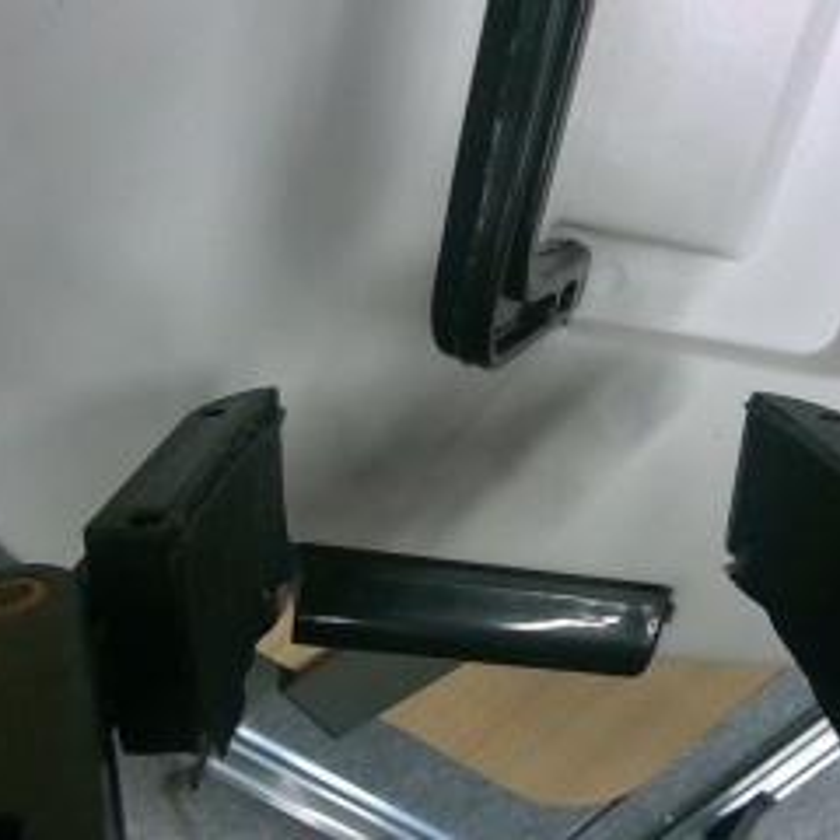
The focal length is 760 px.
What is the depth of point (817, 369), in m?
0.127
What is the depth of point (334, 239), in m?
0.111
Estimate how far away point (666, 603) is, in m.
0.140
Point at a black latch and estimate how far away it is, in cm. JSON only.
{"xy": [481, 614], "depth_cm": 13.4}
